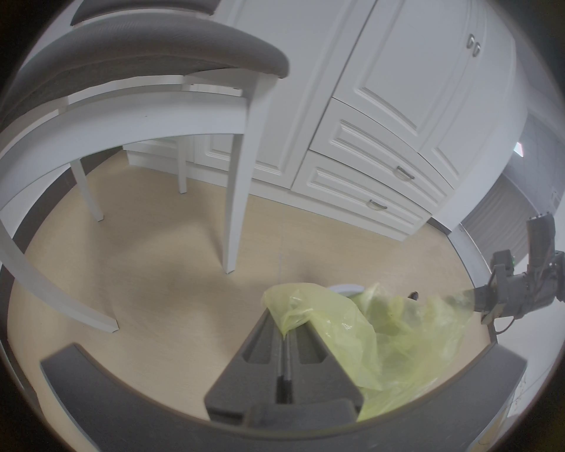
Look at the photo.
### How much more remote from the camera is point column 380, row 209 than point column 157, row 234? Round it. Reply in plain English.
Roughly 0.27 m farther from the camera.

### How far are point column 157, row 234 and point column 309, row 244 from each other? Round it. Reply in plain English.
Close to 0.51 m.

### Compute the norm of the vector from point column 317, row 228 to point column 310, row 176. Round it. Reply in plain English.
It's about 0.21 m.

### 1.1 m — is point column 317, row 228 closer than that to the camera? True or false?
true

### Is point column 310, row 176 more than 0.26 m from where the picture was taken? True or false?
true

### Is point column 202, row 150 less than 0.3 m from the camera? True or false?
false

### How far is it from point column 202, row 150 over to point column 314, row 207? Round it. Reply in plain English.
Roughly 0.51 m.

